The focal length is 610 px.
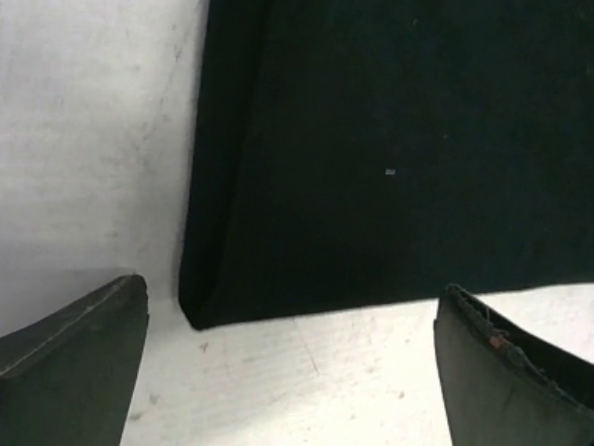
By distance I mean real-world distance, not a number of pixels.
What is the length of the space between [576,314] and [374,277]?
0.490 ft

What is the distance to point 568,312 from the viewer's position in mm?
286

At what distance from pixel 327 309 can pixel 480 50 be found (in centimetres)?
9.2

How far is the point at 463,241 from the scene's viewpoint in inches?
8.41

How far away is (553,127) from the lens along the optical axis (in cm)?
21.8

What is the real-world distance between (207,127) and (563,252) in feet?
0.575

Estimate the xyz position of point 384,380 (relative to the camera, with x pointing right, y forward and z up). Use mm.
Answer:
(33, 223, -58)

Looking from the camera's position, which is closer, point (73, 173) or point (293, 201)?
point (73, 173)

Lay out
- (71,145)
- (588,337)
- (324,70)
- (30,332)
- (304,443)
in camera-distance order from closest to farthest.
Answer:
1. (30,332)
2. (71,145)
3. (324,70)
4. (304,443)
5. (588,337)

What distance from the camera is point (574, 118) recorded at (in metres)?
0.223

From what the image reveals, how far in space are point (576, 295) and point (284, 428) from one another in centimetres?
16.3

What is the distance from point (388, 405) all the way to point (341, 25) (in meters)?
0.143

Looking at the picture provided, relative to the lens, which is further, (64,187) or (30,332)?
(64,187)

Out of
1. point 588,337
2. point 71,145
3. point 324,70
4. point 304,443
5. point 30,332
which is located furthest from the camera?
point 588,337

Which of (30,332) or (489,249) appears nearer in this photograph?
(30,332)

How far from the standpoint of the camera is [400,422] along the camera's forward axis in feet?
0.783

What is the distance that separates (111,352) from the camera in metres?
0.124

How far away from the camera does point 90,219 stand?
14.0cm

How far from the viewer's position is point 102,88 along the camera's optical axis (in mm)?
131

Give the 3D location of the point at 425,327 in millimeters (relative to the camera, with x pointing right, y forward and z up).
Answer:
(48, 226, -39)

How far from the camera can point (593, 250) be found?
26.6 centimetres

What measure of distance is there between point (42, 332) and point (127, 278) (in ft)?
0.125

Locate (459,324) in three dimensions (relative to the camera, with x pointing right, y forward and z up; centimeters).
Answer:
(3.3, 12.2, -2.1)
